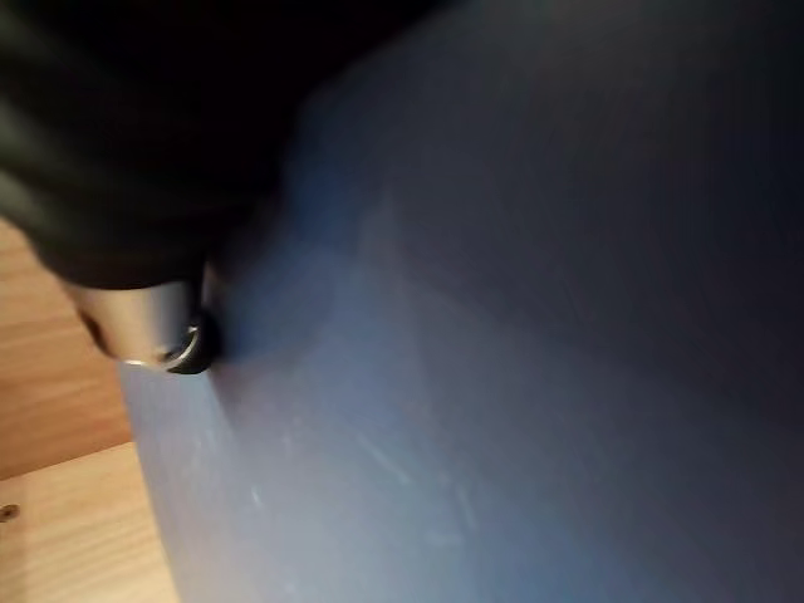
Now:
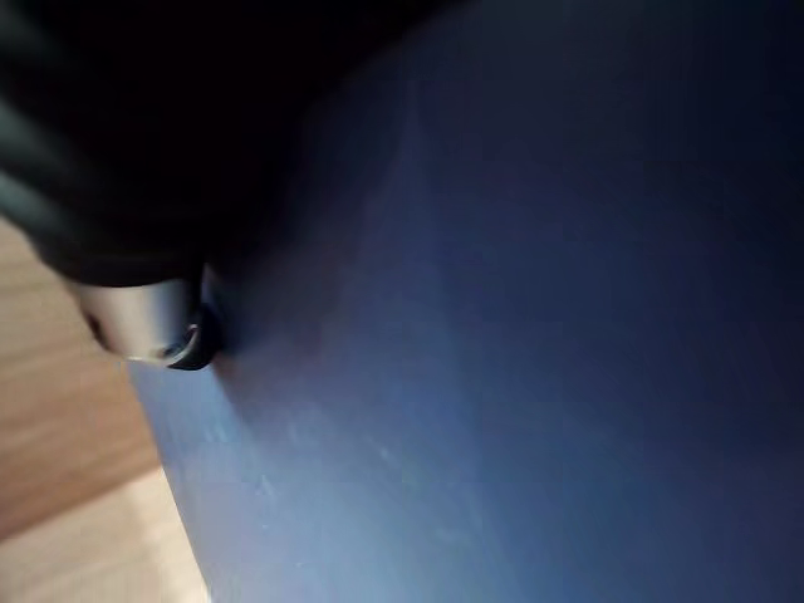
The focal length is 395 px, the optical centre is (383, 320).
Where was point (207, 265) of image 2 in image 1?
on the gripper
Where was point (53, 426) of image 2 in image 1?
[93, 383]
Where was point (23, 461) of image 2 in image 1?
[62, 409]
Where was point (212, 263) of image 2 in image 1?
on the gripper
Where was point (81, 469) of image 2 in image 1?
[109, 422]
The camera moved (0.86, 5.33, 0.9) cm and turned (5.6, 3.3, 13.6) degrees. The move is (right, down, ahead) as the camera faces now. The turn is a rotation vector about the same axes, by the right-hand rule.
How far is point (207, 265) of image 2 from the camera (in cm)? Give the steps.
Match in image 1: it moves with the camera, so can't triangulate
Depth by eye ~ 9.4 cm
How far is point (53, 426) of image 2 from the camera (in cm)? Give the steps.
Match in image 1: (93, 383)
Lens distortion: small
Corrected for the turn = (93, 383) rotated by (-5.6, -3.3, -13.6) degrees = (77, 502)
Parallax in y = 502 - 426 = 76 px
Pixels from centre = 502 - 320 = 182 px
Depth = (focal length * move down - pixels from centre * move ahead) / parallax = (395 * 5.33 - 182 * 0.9) / 76 = (2105.35 - 163.8) / 76 = 1941.55 / 76 = 25.5 cm
